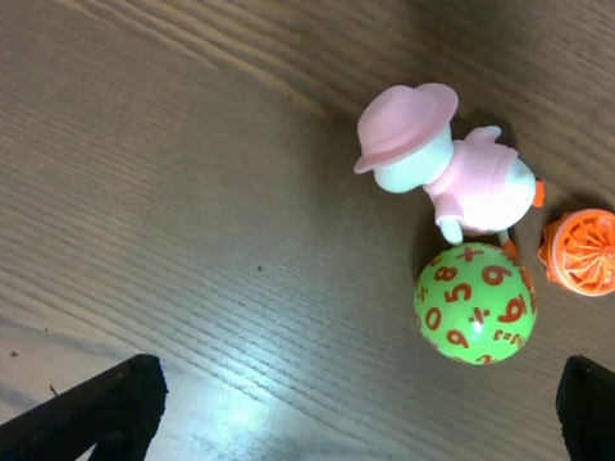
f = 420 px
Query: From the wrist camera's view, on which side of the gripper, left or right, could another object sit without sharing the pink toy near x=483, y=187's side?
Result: left
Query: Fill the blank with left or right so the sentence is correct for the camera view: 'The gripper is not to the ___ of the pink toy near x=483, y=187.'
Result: right
